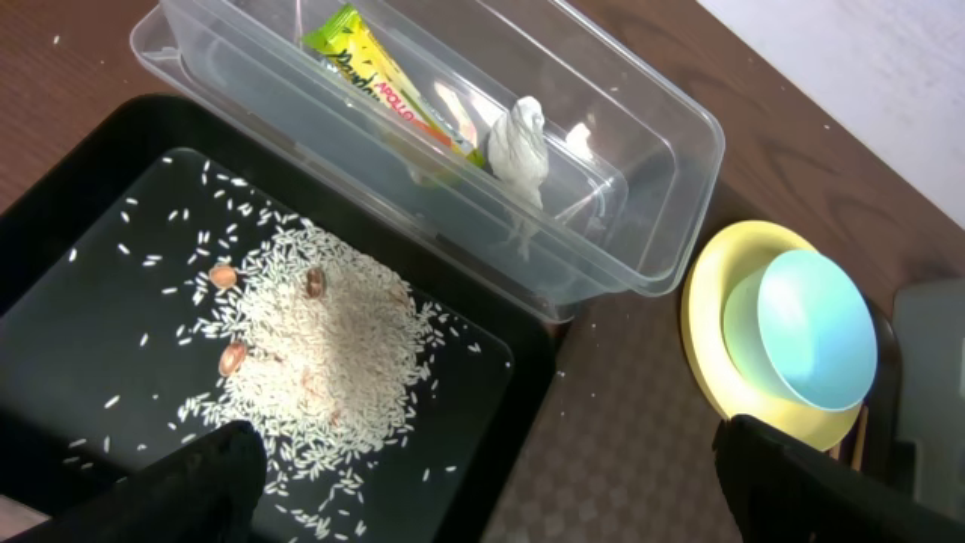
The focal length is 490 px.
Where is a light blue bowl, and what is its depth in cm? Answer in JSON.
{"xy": [799, 331], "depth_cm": 40.6}
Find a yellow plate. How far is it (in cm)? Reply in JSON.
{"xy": [748, 243], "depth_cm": 42.6}
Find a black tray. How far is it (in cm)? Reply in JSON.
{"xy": [76, 362], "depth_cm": 24.7}
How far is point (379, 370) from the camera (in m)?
0.30
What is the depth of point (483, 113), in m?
0.37
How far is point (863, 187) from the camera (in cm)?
52.3
